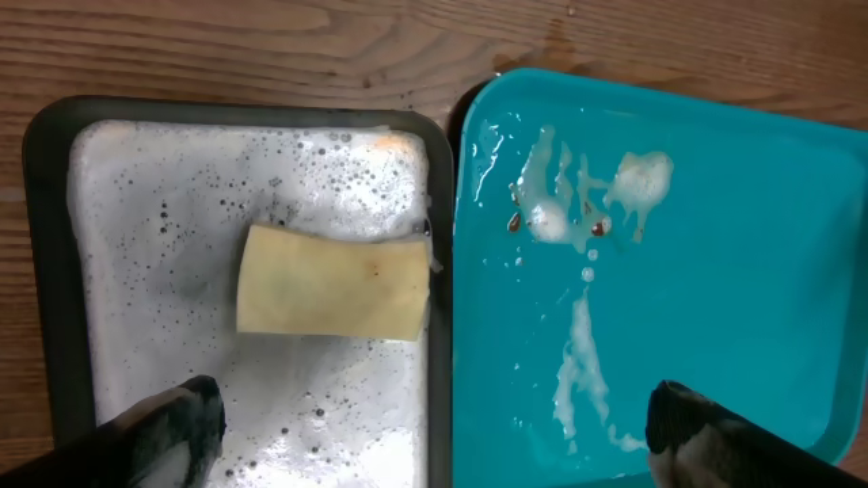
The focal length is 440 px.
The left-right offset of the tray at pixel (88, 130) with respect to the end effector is 16 cm to the left.
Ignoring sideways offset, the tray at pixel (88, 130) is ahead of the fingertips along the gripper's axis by 13 cm.
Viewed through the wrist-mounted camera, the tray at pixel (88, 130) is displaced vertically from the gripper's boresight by 3 cm up.
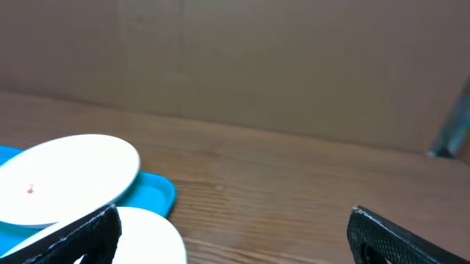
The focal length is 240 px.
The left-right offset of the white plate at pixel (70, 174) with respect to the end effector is 25 cm to the left.
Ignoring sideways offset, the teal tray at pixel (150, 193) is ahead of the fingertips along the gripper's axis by 22 cm.
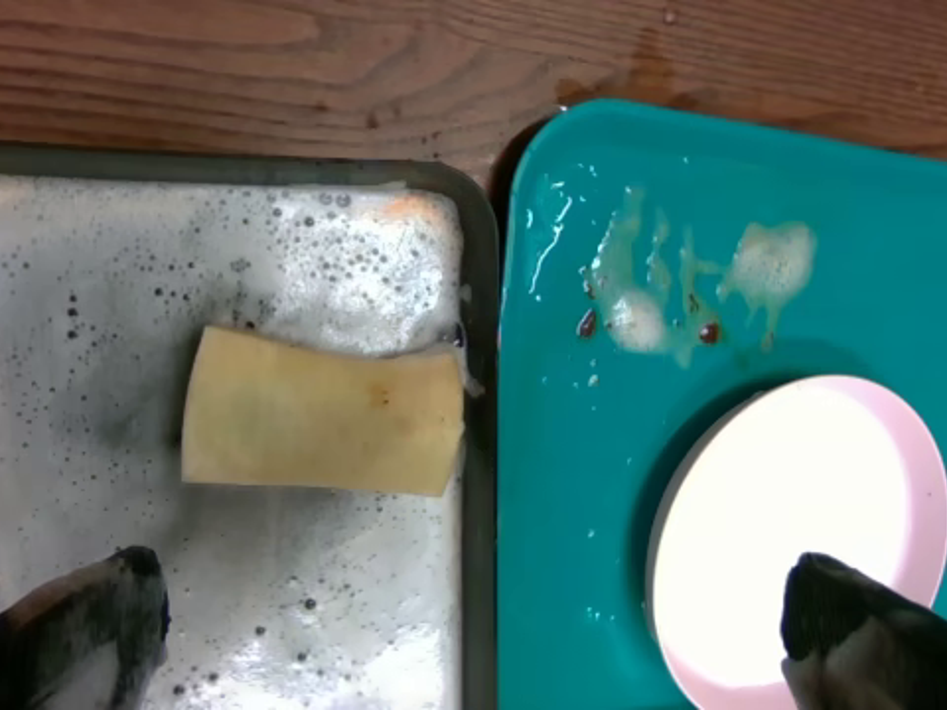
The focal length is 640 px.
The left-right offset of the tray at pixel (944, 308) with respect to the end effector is 26 cm to the right.
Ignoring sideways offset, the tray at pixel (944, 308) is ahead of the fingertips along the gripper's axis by 26 cm.
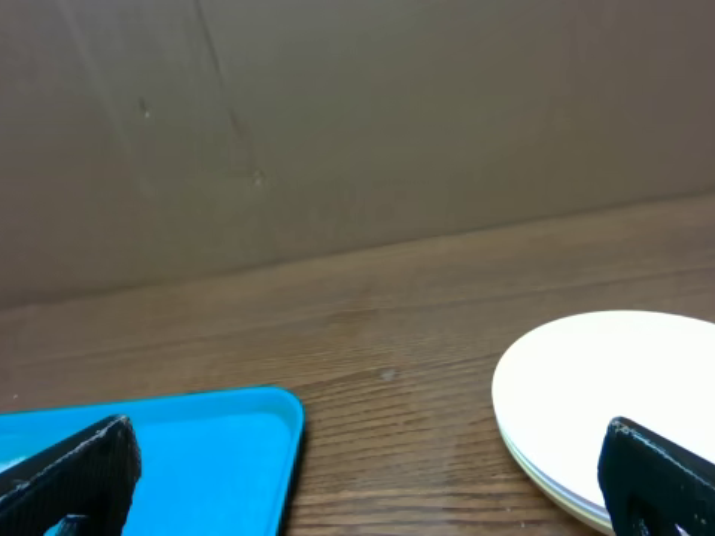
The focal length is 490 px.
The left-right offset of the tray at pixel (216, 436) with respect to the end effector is 12 cm to the left.
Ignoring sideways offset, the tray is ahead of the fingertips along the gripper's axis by 21 cm.
